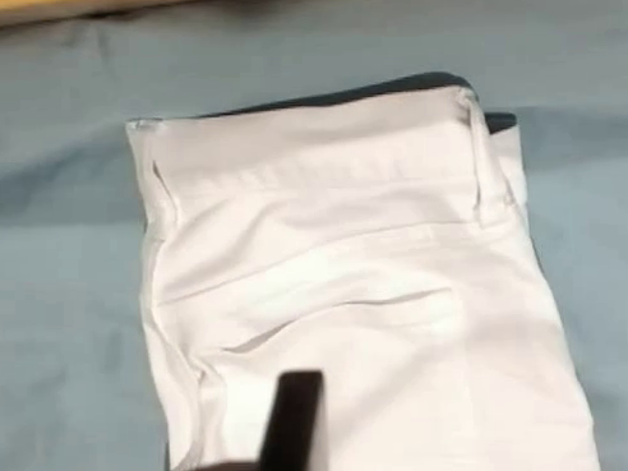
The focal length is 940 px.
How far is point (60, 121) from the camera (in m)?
0.434
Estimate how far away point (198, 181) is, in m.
0.445
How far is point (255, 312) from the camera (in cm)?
45.0
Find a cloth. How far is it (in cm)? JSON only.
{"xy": [337, 250], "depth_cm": 44.4}
